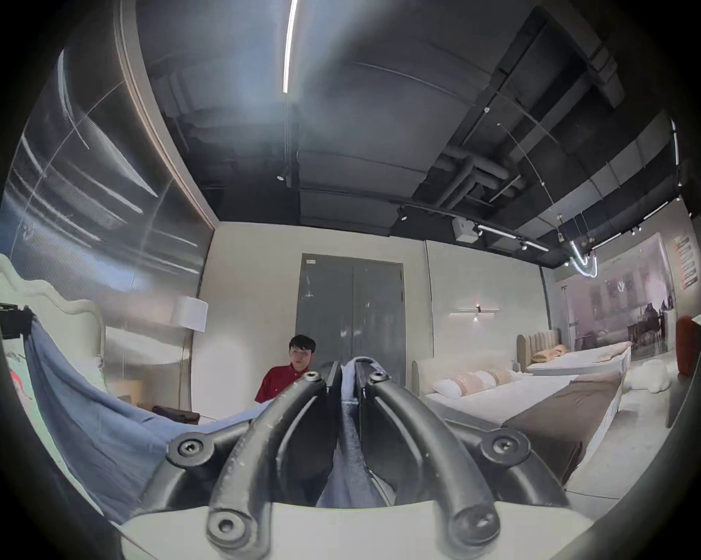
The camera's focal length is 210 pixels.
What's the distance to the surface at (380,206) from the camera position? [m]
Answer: 2.5
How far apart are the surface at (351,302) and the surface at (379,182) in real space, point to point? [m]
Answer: 1.5
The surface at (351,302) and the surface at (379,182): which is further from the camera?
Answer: surface at (351,302)
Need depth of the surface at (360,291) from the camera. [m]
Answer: 2.8
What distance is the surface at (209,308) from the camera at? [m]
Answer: 2.3
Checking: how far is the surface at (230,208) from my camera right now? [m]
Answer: 2.8
